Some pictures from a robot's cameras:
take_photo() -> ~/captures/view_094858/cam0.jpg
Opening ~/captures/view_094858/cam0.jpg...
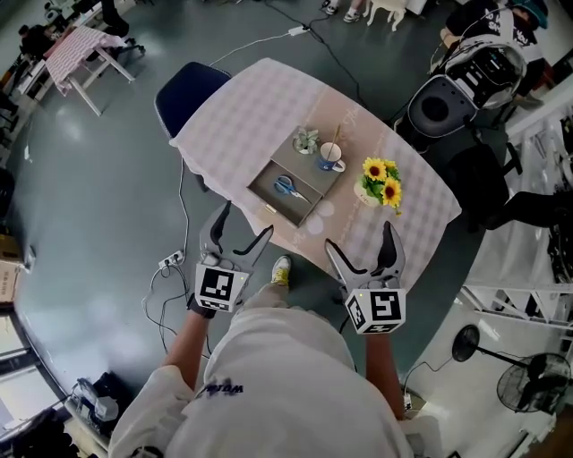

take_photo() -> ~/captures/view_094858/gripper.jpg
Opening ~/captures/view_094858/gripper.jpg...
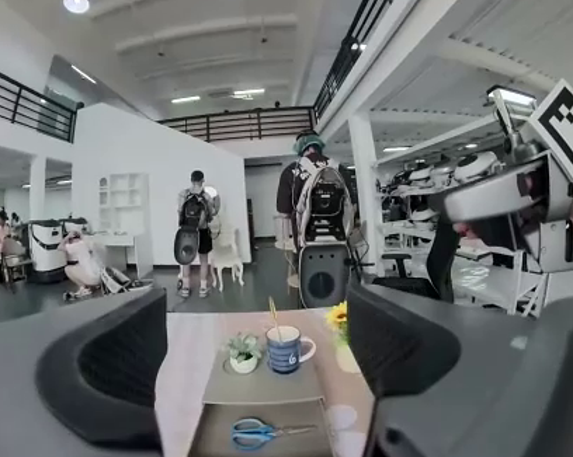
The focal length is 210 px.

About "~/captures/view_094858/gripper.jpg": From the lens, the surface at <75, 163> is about 3.05 m away.
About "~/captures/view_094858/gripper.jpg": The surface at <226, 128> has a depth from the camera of 4.91 m.
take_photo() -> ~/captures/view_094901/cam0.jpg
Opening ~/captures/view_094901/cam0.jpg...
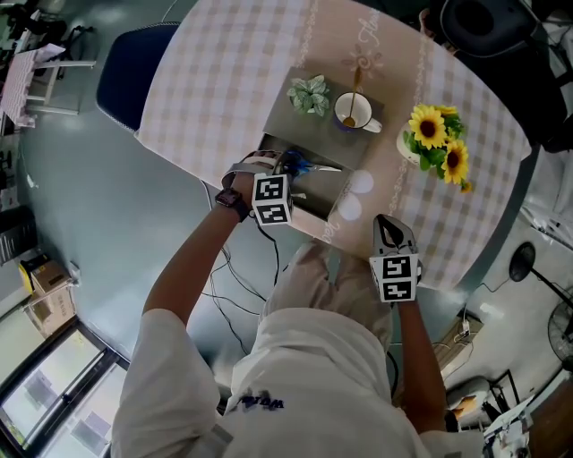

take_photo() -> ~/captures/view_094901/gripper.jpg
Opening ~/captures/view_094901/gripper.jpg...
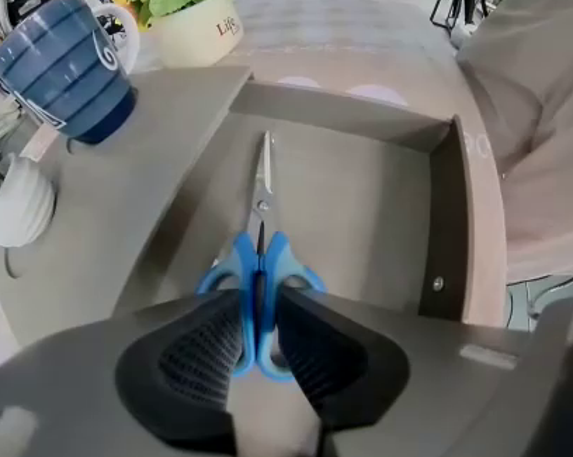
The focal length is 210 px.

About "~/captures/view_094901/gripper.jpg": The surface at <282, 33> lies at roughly 0.22 m from the camera.
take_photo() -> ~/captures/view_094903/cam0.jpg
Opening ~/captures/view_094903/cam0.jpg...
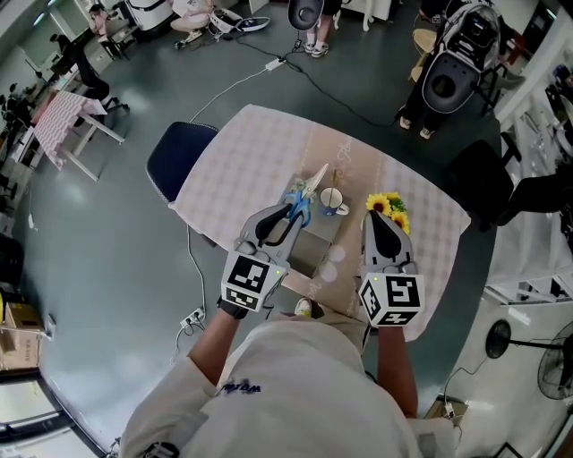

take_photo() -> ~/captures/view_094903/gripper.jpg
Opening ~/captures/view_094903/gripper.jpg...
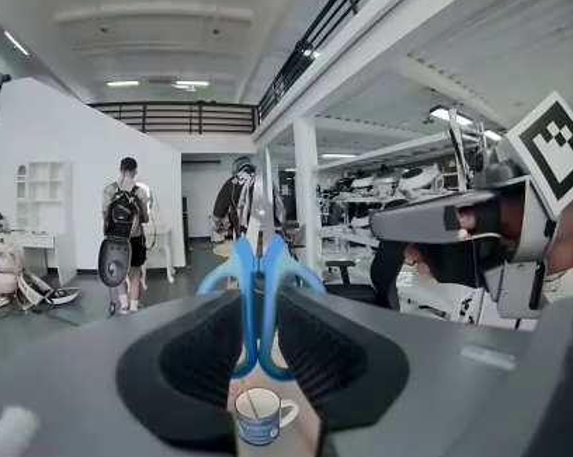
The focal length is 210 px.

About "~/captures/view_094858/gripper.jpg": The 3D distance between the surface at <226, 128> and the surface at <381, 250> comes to 4.54 m.
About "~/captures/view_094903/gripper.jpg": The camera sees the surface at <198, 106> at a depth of 4.31 m.
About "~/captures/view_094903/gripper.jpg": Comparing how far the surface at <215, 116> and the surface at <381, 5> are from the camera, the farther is the surface at <215, 116>.
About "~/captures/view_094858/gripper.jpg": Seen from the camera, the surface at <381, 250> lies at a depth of 3.03 m.
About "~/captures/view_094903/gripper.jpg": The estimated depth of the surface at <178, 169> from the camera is 3.14 m.
